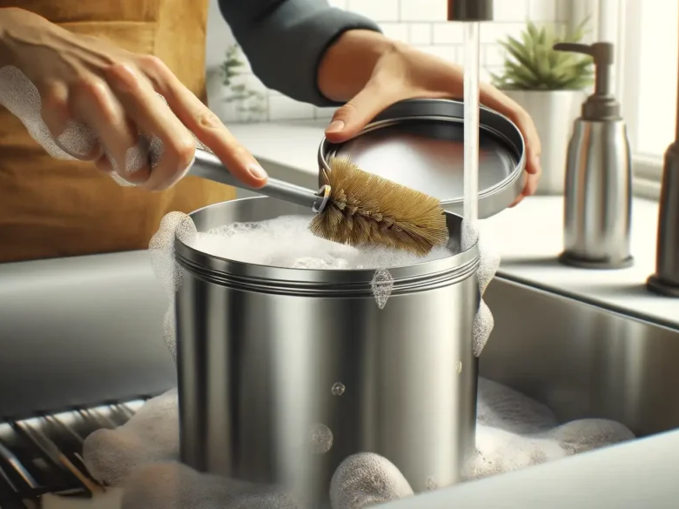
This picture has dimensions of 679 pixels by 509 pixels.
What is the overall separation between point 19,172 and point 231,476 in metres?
0.52

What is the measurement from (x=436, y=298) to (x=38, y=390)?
475mm

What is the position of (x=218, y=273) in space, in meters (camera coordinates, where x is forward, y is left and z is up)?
(0.53, 0.07, -0.01)

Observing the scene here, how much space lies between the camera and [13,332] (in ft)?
2.74

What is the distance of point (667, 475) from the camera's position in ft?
1.28

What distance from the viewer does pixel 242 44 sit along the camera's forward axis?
1142 mm

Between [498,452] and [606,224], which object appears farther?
[606,224]

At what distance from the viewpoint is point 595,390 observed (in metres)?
0.80

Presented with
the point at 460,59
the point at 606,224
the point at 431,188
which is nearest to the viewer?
the point at 431,188

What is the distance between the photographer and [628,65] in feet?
5.20

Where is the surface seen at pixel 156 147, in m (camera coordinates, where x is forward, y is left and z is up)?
(0.62, 0.12, 0.07)

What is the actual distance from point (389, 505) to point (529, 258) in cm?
61

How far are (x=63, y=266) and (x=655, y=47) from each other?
3.57 ft

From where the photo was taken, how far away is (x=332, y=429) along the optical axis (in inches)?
20.3

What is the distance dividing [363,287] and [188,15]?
66cm

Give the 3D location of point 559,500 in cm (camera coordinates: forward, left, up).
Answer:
(36, -9, -10)

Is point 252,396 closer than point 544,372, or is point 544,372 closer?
point 252,396

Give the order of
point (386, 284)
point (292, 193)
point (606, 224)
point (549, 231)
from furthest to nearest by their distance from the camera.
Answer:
point (549, 231), point (606, 224), point (292, 193), point (386, 284)

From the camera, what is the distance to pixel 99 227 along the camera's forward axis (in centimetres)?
98

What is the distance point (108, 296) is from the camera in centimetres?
88

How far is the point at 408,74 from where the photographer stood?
2.83 feet

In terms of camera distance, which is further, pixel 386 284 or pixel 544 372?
pixel 544 372

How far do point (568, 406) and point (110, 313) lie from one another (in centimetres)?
43
